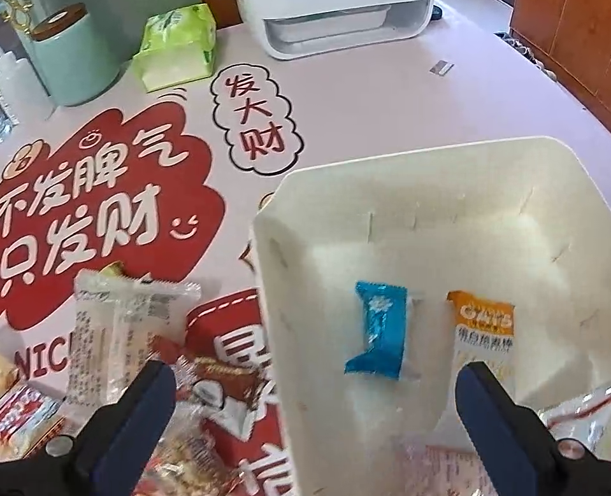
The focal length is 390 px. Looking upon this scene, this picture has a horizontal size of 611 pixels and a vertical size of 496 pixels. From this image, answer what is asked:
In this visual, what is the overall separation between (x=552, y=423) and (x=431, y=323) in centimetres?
11.6

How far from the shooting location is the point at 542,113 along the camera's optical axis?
1.299 feet

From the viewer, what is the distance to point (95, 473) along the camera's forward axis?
0.206 feet

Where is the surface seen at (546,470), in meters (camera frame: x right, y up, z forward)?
(0.050, -0.045, 0.060)

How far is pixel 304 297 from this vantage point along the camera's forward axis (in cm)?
28.7

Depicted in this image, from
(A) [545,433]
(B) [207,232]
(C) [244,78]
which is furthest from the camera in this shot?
(C) [244,78]

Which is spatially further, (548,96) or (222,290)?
(548,96)

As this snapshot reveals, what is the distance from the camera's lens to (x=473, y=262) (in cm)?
29.6

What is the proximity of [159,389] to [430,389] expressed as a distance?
20.3 centimetres

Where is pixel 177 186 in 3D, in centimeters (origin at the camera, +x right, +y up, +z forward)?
(-12.7, 6.2, 37.3)

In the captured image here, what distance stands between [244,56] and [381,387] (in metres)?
0.457

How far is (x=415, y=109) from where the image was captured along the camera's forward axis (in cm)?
40.6

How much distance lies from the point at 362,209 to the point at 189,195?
0.572ft

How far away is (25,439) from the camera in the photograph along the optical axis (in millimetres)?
208

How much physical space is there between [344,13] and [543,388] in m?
0.465

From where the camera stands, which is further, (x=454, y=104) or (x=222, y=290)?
(x=454, y=104)

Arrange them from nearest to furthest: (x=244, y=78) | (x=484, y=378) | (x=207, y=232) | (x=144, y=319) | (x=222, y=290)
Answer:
1. (x=484, y=378)
2. (x=144, y=319)
3. (x=222, y=290)
4. (x=207, y=232)
5. (x=244, y=78)

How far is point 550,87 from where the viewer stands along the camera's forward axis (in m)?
0.424

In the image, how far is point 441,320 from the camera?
0.274 meters

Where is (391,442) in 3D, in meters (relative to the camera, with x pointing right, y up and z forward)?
(0.057, -0.128, 0.231)

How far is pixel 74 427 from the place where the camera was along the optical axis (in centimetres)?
23.9

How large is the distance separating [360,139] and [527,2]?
198.9cm

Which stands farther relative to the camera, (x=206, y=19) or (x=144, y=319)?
(x=206, y=19)
